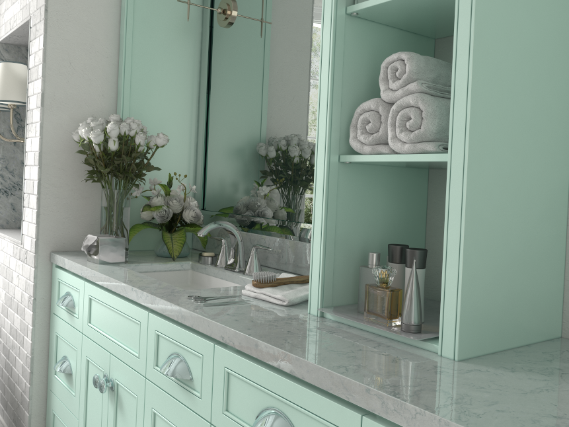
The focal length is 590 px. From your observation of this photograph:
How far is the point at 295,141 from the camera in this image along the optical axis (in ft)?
7.95

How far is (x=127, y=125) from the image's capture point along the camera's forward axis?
2503 mm

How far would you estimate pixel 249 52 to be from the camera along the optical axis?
8.83 ft

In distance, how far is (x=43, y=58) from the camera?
8.52ft

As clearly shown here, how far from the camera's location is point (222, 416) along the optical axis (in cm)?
151

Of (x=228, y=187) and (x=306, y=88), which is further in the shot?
(x=228, y=187)

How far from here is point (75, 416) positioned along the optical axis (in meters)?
2.40

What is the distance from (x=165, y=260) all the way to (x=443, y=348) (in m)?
1.55

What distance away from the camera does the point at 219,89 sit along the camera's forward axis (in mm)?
2896

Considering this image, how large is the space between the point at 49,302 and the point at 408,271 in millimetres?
1839

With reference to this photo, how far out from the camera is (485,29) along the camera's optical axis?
128 centimetres

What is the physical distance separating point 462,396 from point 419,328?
1.21ft

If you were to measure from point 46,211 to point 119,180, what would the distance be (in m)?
0.36

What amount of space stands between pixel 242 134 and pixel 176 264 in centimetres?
67

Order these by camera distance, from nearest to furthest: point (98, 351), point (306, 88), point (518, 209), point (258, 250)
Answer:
point (518, 209), point (98, 351), point (306, 88), point (258, 250)

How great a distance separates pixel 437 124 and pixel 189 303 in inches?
34.0

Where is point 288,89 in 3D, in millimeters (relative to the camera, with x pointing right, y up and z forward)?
(17, 524, 2461)

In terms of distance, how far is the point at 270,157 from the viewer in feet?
8.39

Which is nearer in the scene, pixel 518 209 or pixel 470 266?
pixel 470 266

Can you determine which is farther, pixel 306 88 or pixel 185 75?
pixel 185 75

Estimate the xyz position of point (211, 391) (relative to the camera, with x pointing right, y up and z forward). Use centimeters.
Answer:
(-19, -47, 155)

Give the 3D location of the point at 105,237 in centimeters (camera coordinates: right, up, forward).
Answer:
(-76, -10, 247)

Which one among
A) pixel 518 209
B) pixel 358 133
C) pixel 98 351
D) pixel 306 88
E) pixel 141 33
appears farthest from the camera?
pixel 141 33
